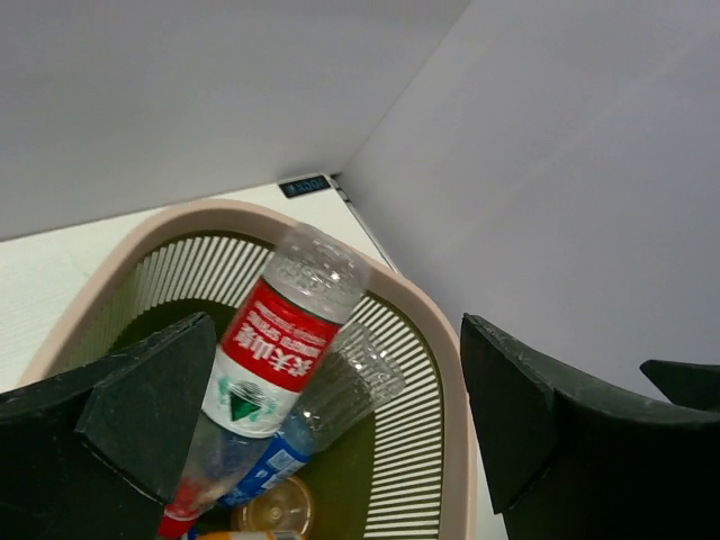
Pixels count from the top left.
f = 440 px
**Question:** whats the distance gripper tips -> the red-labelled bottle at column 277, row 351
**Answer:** Approx. 94 millimeters

